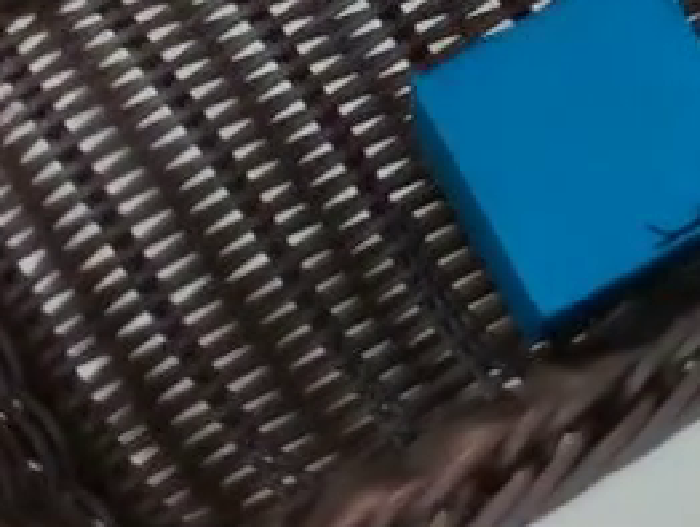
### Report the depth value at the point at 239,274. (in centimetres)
I'd estimate 42.3 cm.

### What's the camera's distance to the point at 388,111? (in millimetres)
It's about 435 mm away.

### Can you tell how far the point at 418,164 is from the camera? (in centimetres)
About 42.9 cm.

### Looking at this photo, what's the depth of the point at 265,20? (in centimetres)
Approximately 44.8 cm.

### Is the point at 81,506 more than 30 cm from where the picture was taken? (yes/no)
Yes

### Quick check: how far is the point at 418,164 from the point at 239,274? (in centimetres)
Looks like 5.4 cm.

